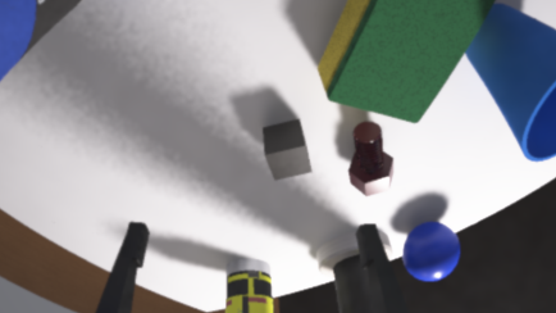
How much greater is the camera distance to the spot at pixel (235,155) than to the block at (286,149)? No need to be exact.

4 cm

Find the depth of the bolt at (370,160).
(1) 12 cm
(2) 22 cm
(3) 7 cm
(4) 37 cm

2

please estimate depth for the cup at (529,75)
(1) 54 cm
(2) 25 cm
(3) 6 cm
(4) 12 cm

4

